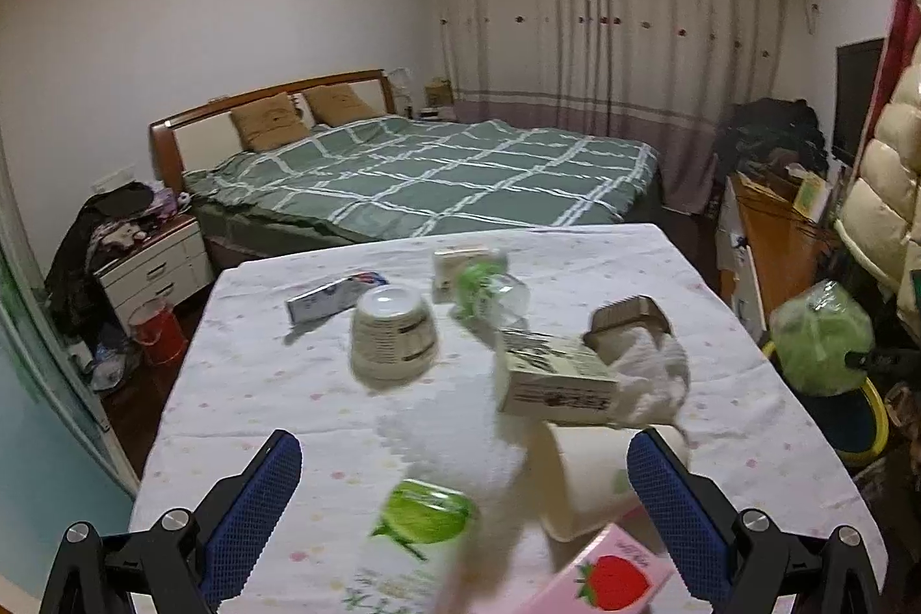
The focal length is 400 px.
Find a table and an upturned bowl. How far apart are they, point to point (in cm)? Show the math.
Table: at (254, 390), depth ~ 33.2 cm
Upturned bowl: at (393, 334), depth ~ 33.1 cm
Gap in the image plane ~ 14.4 cm
Depth gap = 33.2 - 33.1 = 0.1 cm
Straight-line distance = sqrt(gap in the image plane**2 + depth gap**2) = sqrt(14.4**2 + 0.1**2) = 14.4 cm
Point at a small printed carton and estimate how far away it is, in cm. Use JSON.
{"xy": [553, 378], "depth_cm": 22.7}
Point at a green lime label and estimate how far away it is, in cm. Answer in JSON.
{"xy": [426, 516], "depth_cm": 18.3}
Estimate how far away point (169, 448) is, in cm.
27.3
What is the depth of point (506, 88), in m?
2.873
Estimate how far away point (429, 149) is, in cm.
185.9
